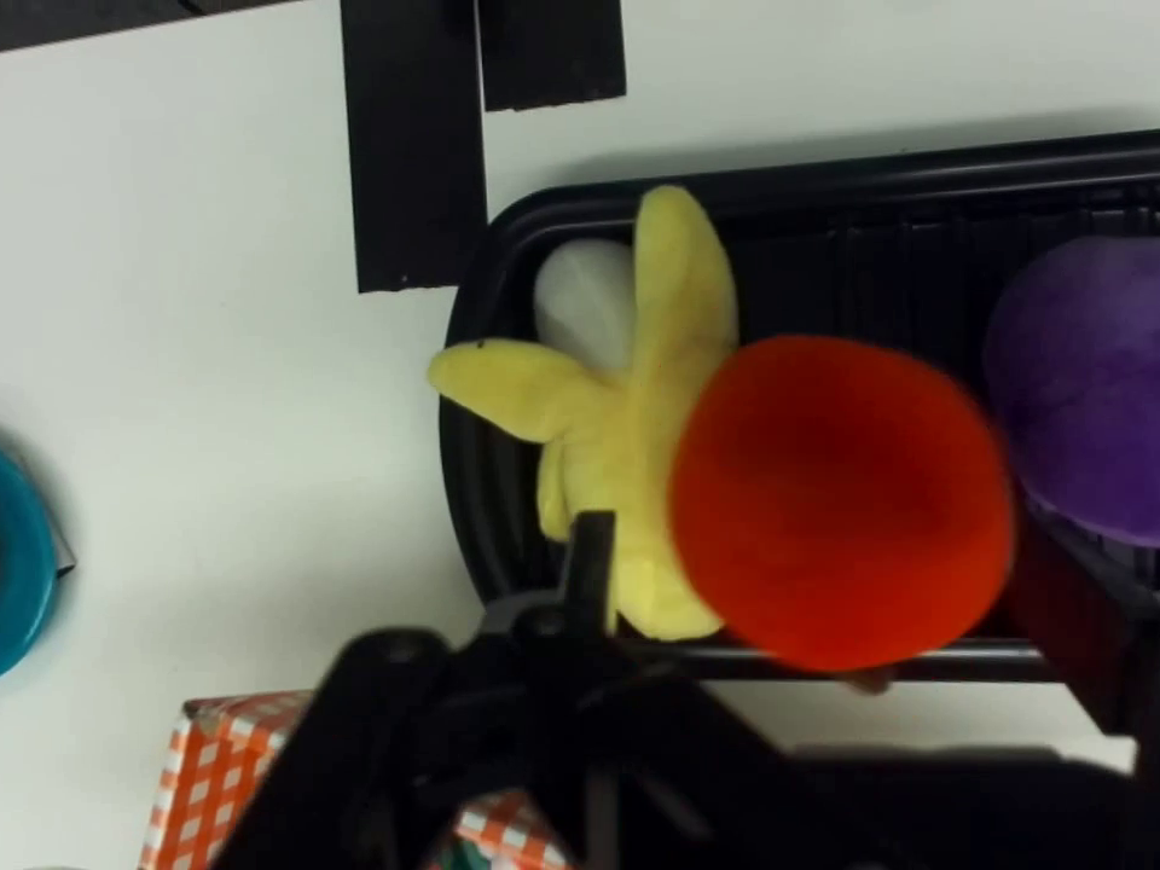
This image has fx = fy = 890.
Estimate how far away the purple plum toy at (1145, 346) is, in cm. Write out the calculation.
Actual size ≈ 7.1 cm
Edge pixels: (1145, 237), (1145, 546)
Size in pixels = 546 - 237 = 309 px
Distance from the camera = focal length * actual size / size in pixels = 890 * 7.1 / 309 = 20.4 cm
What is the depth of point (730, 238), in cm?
28.0
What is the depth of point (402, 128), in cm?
30.9
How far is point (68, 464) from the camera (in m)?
0.339
